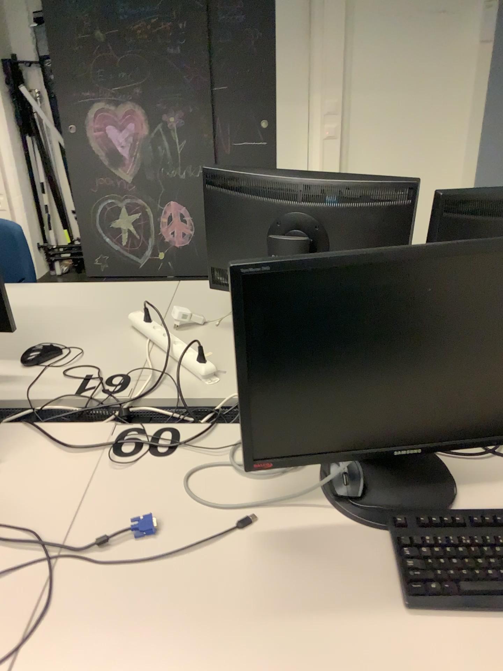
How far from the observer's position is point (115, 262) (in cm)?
418

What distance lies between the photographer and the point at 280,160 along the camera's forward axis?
12.6 ft

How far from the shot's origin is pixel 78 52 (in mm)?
3574

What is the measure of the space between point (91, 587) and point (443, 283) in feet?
2.34

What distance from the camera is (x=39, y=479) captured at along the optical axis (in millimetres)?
1098

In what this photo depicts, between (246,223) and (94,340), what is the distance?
58 cm

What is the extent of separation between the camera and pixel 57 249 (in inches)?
168

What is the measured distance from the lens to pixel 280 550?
3.02ft

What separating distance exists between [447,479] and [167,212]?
10.6 ft

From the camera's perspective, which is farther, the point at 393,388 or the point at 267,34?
the point at 267,34

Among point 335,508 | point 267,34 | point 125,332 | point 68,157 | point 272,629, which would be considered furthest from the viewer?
point 68,157

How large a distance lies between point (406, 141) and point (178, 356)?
2784mm

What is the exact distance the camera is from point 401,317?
86 centimetres

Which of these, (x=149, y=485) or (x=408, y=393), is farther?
(x=149, y=485)

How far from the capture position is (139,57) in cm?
355

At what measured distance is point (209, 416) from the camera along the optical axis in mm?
1296

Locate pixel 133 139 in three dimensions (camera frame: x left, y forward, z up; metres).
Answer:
(0.79, 3.76, 1.28)

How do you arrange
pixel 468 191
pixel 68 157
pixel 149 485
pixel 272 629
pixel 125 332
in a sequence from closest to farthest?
pixel 272 629
pixel 149 485
pixel 468 191
pixel 125 332
pixel 68 157

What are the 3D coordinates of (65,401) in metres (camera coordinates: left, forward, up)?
(0.46, 1.38, -0.18)

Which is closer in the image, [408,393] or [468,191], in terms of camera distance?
[408,393]

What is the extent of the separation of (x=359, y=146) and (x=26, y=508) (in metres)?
3.29

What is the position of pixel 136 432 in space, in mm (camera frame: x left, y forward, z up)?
(252, 1229, -230)

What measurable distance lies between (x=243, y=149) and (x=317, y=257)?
3223mm
